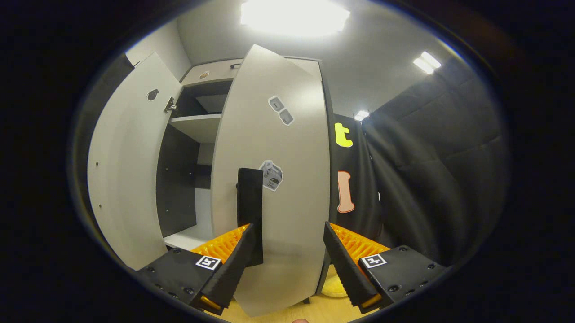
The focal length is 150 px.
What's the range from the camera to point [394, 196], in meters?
Somewhere near 0.778 m.
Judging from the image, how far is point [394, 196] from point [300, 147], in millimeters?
It's about 917 mm.
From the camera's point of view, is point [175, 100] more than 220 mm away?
yes
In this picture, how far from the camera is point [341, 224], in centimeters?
83.3 cm or so.
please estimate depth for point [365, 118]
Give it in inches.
Somewhere near 46.9 in.
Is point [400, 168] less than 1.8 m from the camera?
yes
